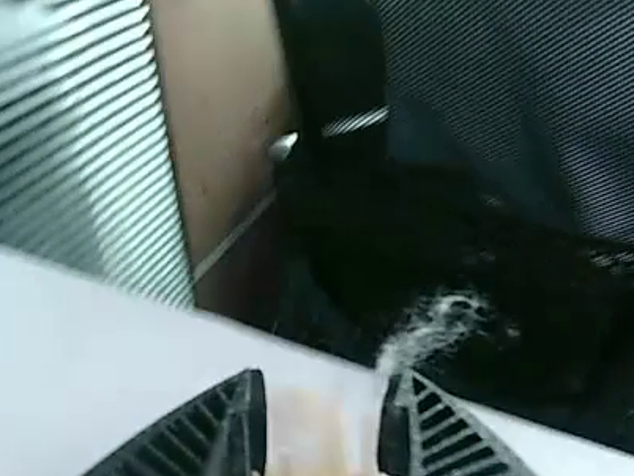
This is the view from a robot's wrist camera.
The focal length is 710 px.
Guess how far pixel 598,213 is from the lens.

62.3 cm.

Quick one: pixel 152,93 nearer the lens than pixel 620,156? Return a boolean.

False

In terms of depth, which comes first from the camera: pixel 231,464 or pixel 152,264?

Pixel 231,464.

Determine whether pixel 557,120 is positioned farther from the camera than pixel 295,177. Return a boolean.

False

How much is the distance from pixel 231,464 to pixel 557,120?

53.9 cm.

